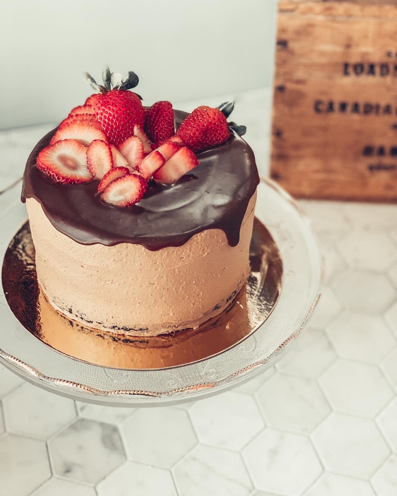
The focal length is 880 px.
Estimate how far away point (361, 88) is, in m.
0.87
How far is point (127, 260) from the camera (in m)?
0.62
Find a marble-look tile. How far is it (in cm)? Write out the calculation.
Position in the image: (349, 445)
Endpoints: (315, 430), (383, 460)
Span in pixels = √((383 − 315)² + (460 − 430)²) = 74 px
Physical span ≈ 6.0 cm
Distance = focal length × physical span / span in pixels = 880 × 6.0 / 74 = 71.4 cm
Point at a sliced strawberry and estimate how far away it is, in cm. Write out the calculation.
Position in the image: (79, 134)
Endpoints: (53, 135), (104, 134)
Span in pixels = √((104 − 53)² + (135 − 134)²) = 51 px
Physical span ≈ 3.7 cm
Distance = focal length × physical span / span in pixels = 880 × 3.7 / 51 = 63.8 cm
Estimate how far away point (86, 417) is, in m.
0.72
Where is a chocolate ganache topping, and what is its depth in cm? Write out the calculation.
Position in the image: (158, 204)
Endpoints: (23, 200), (253, 192)
Span in pixels = √((253 − 23)² + (200 − 192)²) = 230 px
Physical span ≈ 16.4 cm
Distance = focal length × physical span / span in pixels = 880 × 16.4 / 230 = 62.7 cm
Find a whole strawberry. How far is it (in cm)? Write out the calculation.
Position in the image: (117, 106)
Endpoints: (107, 67), (124, 140)
Span in pixels = √((124 − 107)² + (140 − 67)²) = 75 px
Physical span ≈ 5.5 cm
Distance = focal length × physical span / span in pixels = 880 × 5.5 / 75 = 64.5 cm
